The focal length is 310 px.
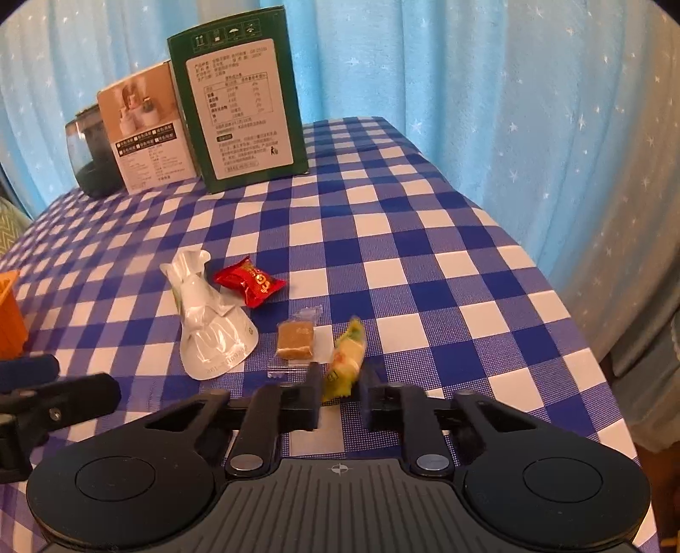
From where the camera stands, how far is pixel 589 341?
0.87 m

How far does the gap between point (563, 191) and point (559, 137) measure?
142 mm

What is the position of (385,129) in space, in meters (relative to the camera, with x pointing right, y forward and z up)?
(0.076, 0.466, 0.268)

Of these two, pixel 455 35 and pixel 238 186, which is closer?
pixel 238 186

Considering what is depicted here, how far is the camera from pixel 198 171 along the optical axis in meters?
0.40

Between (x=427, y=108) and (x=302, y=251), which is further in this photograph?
(x=427, y=108)

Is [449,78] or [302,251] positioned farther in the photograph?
[449,78]

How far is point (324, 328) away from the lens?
0.649 ft

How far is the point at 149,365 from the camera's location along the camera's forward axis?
186 millimetres

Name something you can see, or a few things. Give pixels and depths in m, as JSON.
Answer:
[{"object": "white box", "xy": [145, 141], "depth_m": 0.353}, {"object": "humidifier", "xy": [87, 158], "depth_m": 0.406}, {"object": "green carton", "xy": [240, 128], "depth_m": 0.300}]

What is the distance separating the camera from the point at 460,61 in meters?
0.45

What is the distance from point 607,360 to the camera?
0.88 metres

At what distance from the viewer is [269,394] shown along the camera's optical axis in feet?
0.29

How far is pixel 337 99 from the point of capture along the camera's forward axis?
1.730 ft

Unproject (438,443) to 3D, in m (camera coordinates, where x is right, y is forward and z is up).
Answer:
(0.022, 0.063, -0.033)

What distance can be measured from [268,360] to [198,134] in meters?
0.27

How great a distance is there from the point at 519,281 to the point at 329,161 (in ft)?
0.88

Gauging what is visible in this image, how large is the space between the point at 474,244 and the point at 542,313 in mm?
81
